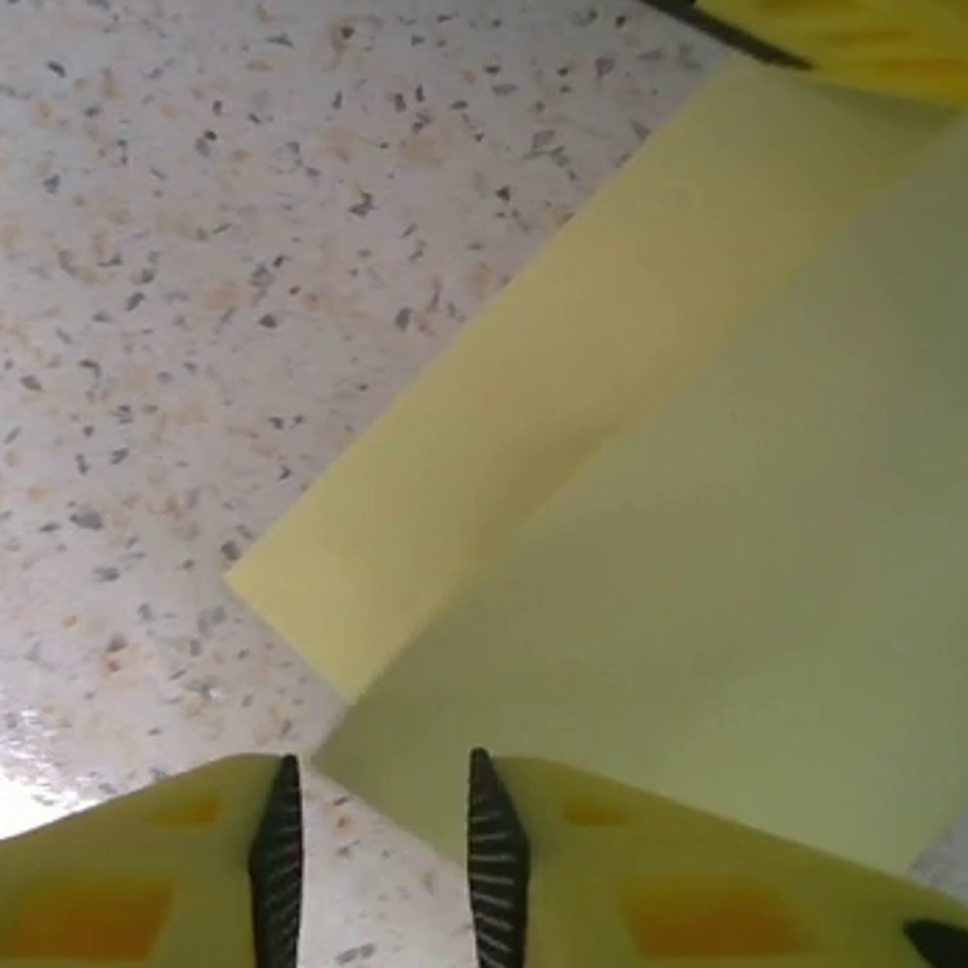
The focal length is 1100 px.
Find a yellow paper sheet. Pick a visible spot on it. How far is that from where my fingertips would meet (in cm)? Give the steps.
Where the fingertips would meet: at (386, 809), depth ≈ 9.3 cm
Yellow paper sheet: at (767, 160), depth ≈ 15.8 cm
Ahead = object depth - fingertip depth = 15.8 - 9.3 = 6.5 cm
Right of the fingertips ≈ 5.6 cm
Down from the fingertips ≈ -7.0 cm
Total distance = sqrt(ahead^2 + right^2 + down^2) = sqrt(6.5^2 + 5.6^2 + (-7.0)^2) = 11.1 cm
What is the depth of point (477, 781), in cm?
8.5
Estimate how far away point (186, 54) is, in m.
0.159
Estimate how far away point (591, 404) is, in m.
0.156
